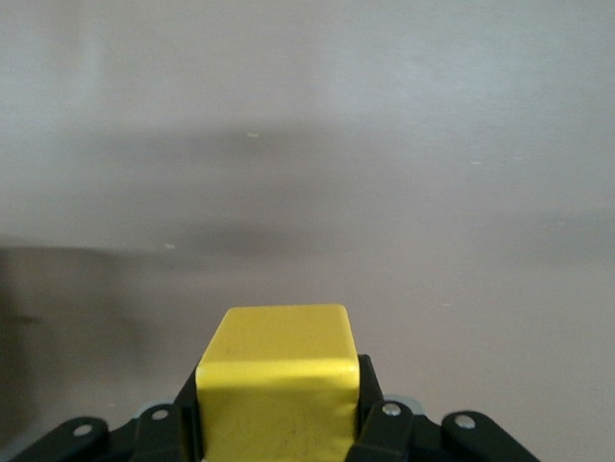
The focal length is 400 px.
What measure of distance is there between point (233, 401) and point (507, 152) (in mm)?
343

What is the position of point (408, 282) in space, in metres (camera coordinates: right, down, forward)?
(0.104, 0.053, 0.409)

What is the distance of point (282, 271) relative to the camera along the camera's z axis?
420mm

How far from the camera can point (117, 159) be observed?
0.403m

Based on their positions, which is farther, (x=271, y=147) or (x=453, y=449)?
(x=271, y=147)

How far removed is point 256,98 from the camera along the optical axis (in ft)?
1.220

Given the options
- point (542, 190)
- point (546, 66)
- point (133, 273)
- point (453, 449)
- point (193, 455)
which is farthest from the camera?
point (133, 273)

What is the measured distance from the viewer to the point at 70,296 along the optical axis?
1.494 feet

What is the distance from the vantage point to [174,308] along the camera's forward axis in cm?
44.6

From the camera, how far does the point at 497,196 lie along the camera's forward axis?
0.375 meters

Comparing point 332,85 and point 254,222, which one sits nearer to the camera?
point 332,85

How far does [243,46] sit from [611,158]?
35.0cm

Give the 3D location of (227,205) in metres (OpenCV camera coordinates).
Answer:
(-0.081, -0.026, 0.406)

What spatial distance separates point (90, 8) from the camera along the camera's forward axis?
0.364 m

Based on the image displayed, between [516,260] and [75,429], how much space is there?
393 millimetres

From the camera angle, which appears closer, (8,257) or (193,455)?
(193,455)

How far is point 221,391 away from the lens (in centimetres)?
11.8

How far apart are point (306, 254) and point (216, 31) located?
0.746ft

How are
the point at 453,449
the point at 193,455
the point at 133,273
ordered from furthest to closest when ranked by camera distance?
the point at 133,273 → the point at 193,455 → the point at 453,449

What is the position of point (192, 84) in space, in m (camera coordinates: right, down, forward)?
(-0.109, -0.138, 0.374)

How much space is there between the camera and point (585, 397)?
427 millimetres

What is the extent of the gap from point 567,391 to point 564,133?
278 millimetres

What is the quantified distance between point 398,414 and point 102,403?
1.652ft
